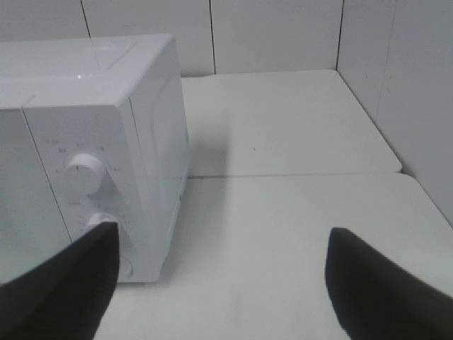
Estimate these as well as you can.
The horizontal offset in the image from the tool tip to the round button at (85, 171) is 0.13 meters to the left.
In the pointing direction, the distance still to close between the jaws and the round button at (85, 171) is 0.22 meters.
